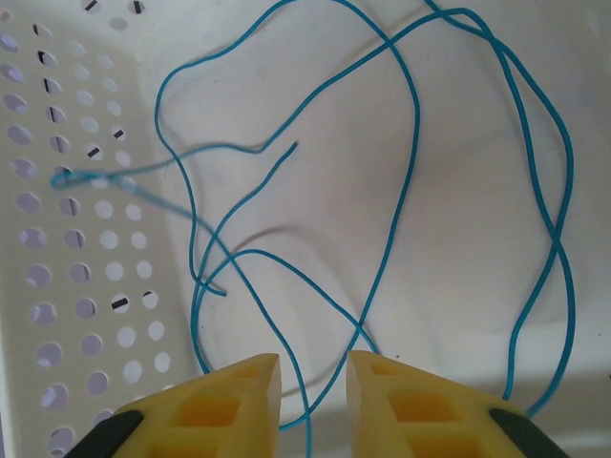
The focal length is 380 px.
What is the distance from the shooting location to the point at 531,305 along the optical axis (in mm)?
126

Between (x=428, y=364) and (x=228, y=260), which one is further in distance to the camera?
(x=228, y=260)

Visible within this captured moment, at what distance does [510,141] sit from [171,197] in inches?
6.30

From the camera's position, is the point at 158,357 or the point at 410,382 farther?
the point at 158,357

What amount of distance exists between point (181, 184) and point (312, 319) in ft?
0.33

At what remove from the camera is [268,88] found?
178mm

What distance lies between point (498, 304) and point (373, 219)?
0.06 m

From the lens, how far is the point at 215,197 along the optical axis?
189 mm

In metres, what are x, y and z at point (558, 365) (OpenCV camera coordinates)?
(0.083, 0.044, 0.122)

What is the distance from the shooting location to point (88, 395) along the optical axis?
0.466 ft

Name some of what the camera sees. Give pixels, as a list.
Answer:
- blue cable (416, 114)

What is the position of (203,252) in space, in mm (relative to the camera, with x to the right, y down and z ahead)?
(-51, 10, 191)

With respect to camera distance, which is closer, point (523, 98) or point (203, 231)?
point (523, 98)

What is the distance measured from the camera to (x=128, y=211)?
0.604ft

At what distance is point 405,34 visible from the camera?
0.15 meters

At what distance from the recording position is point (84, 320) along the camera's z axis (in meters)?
0.15

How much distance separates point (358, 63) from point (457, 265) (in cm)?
9.3

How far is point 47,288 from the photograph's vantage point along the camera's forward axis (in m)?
0.14
